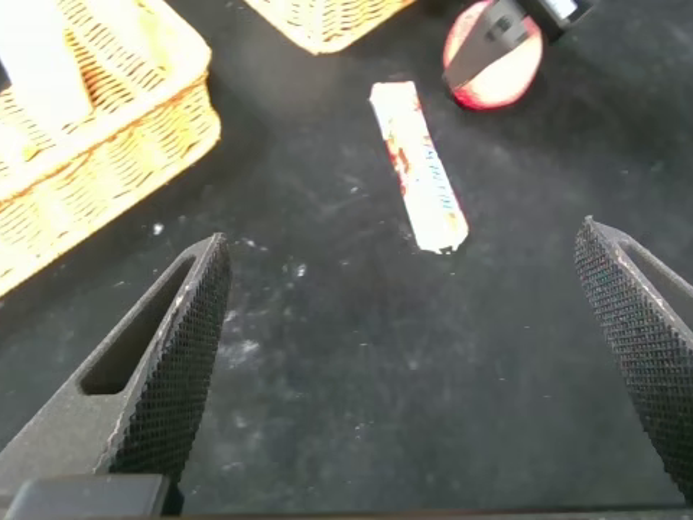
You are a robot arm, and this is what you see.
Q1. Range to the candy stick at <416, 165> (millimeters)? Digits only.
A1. 305

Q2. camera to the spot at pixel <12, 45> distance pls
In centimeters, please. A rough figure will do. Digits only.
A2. 26

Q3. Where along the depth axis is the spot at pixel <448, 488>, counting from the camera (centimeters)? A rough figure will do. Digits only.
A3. 24

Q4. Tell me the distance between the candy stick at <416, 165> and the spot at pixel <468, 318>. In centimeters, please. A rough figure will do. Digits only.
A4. 10

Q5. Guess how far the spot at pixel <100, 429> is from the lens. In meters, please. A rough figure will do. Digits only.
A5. 0.07

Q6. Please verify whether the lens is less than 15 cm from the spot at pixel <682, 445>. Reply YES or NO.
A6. YES

